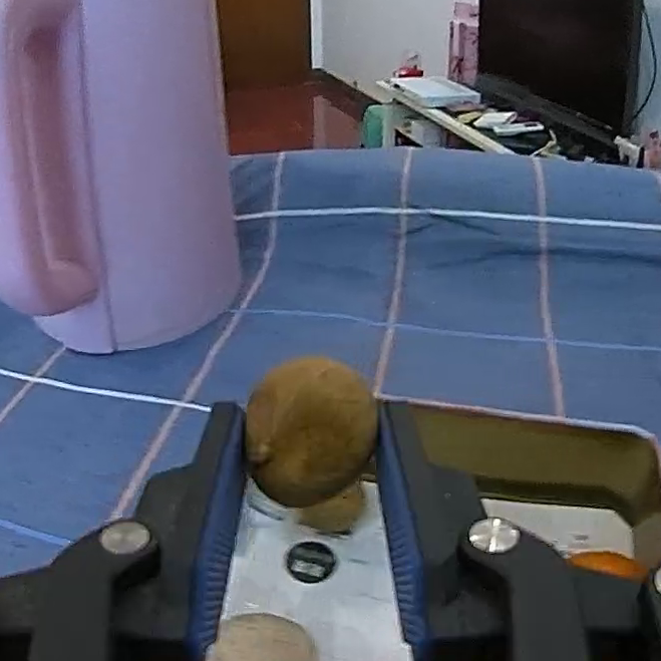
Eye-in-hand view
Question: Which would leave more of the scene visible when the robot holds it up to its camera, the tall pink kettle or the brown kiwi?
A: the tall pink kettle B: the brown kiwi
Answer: B

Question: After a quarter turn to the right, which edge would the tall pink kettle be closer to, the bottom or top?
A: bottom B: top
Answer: B

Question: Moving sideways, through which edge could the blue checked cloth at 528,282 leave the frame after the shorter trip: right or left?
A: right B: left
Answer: A

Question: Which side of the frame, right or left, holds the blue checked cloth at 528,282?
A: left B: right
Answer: B

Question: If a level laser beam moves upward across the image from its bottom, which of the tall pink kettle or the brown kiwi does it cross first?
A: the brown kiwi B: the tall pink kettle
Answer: A

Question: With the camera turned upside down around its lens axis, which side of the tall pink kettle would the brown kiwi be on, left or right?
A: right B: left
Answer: B

